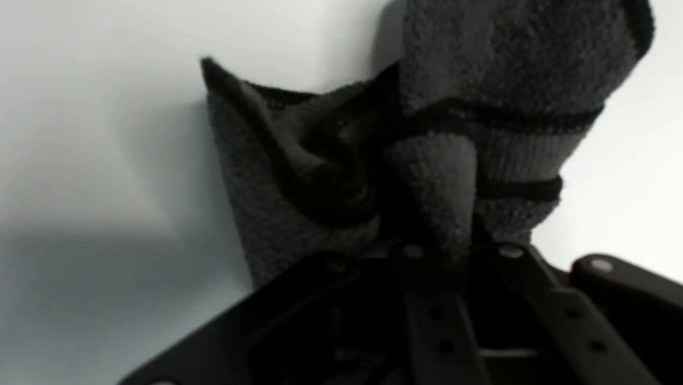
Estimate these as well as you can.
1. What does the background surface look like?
It is a plain, smooth, pale white surface.
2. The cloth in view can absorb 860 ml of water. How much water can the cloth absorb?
The cloth can absorb 860 ml of water.
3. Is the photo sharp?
No, the photo is somewhat blurry and soft.
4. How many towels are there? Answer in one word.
One
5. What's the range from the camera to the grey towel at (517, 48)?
approx. 5.4 in
